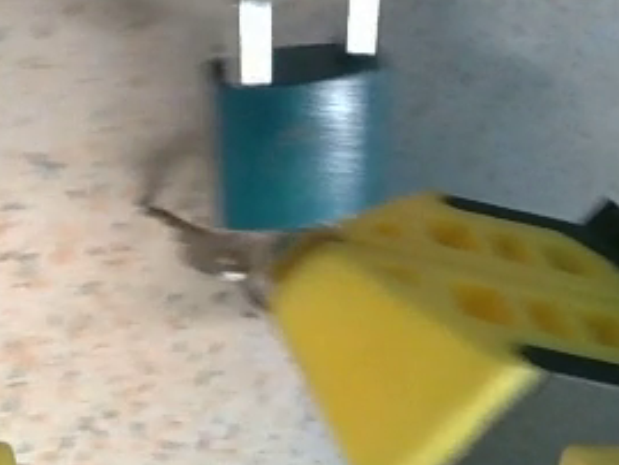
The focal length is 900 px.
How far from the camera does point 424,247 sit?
0.152m

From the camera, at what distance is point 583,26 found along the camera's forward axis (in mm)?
328

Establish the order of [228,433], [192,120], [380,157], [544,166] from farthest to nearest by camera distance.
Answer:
[544,166], [228,433], [192,120], [380,157]

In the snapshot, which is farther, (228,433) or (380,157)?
(228,433)

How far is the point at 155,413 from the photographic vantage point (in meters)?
0.190

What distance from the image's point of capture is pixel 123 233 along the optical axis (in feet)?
0.554

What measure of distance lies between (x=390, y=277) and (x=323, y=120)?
30 mm

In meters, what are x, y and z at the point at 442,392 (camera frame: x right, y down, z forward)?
(0.019, 0.023, 0.135)

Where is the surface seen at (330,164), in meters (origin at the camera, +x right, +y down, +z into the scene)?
(0.003, -0.010, 0.126)

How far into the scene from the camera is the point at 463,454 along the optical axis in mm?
139

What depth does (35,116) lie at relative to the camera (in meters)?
0.146

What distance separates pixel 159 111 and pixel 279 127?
0.173 feet

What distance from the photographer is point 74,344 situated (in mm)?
166

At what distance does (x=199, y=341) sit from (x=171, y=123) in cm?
5.0

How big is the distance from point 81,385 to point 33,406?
0.011 m

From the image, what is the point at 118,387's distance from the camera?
0.586 ft

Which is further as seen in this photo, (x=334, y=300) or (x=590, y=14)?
(x=590, y=14)

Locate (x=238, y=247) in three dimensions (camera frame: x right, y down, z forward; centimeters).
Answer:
(-1.6, 0.3, 19.7)

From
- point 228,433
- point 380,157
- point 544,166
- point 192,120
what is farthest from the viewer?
point 544,166

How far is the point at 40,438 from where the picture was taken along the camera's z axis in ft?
0.542

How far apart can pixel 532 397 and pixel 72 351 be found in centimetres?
8.3

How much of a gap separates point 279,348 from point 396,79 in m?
0.076
